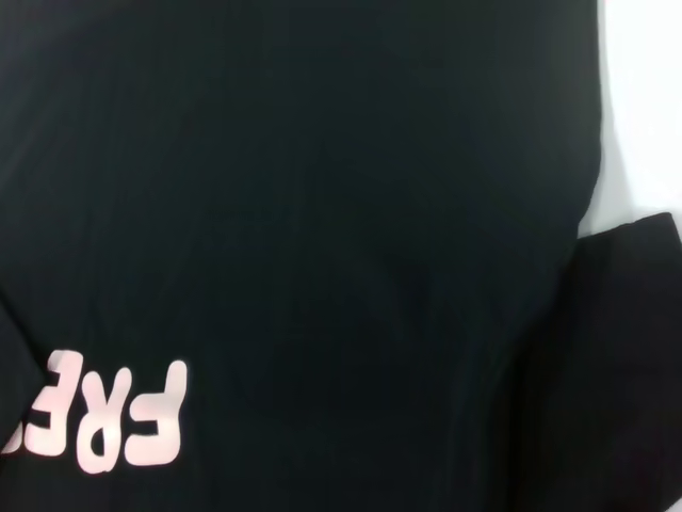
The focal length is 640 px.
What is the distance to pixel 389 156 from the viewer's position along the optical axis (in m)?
0.279

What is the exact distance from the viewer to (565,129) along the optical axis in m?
0.241

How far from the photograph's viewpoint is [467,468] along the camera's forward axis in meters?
0.220

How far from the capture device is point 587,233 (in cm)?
22.6

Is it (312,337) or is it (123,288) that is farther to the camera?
(123,288)

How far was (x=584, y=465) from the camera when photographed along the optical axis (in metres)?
0.204

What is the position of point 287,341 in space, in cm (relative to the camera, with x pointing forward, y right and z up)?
(27.7, -2.6, -3.6)

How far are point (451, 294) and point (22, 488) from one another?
0.250m

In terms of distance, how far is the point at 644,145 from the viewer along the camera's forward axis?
8.87 inches

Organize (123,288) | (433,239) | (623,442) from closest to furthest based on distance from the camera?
(623,442), (433,239), (123,288)

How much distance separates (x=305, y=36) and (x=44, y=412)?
23.9 cm

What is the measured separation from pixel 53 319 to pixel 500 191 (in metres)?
0.260

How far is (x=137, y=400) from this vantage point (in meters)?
0.313

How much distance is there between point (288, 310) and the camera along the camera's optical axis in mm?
281

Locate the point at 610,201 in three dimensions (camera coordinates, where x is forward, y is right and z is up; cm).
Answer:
(22.5, 9.1, 1.9)

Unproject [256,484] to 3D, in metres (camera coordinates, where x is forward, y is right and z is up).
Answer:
(0.263, -0.037, -0.092)

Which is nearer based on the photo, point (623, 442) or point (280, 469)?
point (623, 442)

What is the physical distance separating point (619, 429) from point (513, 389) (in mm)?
35

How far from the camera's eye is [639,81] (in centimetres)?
23.2

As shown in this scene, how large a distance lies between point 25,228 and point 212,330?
0.182m

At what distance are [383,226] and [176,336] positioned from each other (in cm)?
11.8

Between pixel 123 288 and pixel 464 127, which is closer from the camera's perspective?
pixel 464 127

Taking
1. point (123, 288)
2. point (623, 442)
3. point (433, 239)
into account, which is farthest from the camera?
point (123, 288)
